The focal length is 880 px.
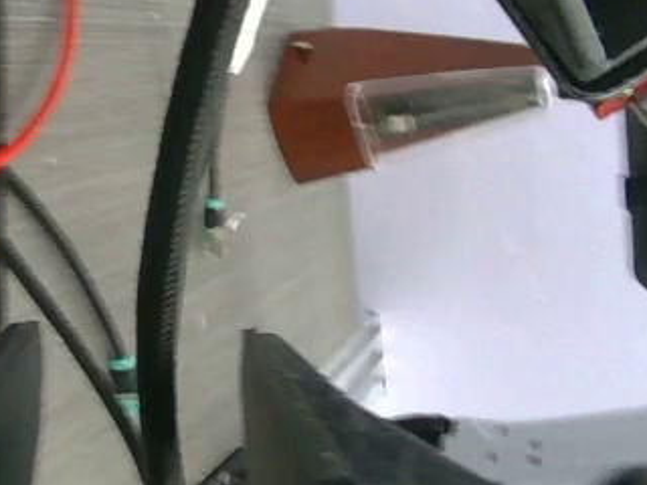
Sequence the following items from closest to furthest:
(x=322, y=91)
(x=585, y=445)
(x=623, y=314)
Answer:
1. (x=585, y=445)
2. (x=322, y=91)
3. (x=623, y=314)

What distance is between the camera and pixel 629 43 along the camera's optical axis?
0.13 metres

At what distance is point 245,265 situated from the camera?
63.8cm

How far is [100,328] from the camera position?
44.7 centimetres

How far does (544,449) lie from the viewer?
549mm

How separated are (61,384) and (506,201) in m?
0.58

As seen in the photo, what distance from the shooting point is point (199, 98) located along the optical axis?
3.79 inches

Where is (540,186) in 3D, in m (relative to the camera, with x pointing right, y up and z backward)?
(0.199, 0.053, -0.883)

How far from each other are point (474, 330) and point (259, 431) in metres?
0.82

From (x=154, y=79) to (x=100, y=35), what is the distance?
0.207 feet

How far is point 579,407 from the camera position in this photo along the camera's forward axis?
927 millimetres

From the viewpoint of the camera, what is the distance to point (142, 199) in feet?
1.62

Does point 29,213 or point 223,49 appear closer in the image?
point 223,49

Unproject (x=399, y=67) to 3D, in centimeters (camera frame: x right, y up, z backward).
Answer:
(5.3, 13.3, -68.3)

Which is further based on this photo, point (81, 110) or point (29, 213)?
point (81, 110)

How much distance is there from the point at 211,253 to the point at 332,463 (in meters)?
0.50

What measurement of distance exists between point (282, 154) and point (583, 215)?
1.050 ft

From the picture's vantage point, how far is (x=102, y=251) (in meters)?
0.45

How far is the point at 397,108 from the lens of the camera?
694 mm

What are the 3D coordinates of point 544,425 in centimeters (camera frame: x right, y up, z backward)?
(12.9, -11.0, -56.2)

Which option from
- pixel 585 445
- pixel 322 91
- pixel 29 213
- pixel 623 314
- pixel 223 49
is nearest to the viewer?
pixel 223 49
